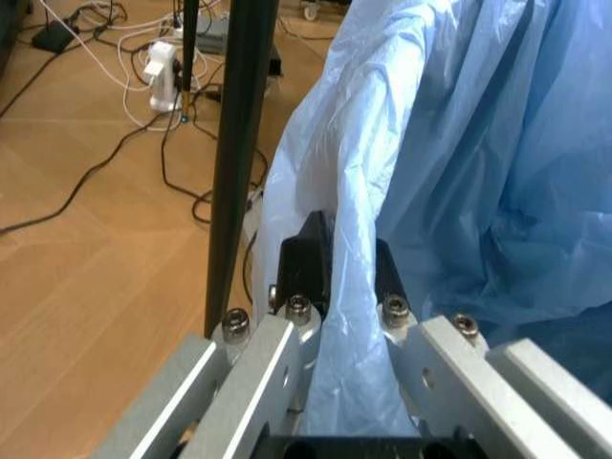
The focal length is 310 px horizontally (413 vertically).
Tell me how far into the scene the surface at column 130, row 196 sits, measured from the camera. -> 85.6 cm
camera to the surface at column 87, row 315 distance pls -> 66.3 cm
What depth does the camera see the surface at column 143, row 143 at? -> 98.1 cm
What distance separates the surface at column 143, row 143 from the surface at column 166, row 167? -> 11.2 cm
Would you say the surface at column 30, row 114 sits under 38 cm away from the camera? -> Nope
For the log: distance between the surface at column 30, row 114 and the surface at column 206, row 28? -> 73.2 cm
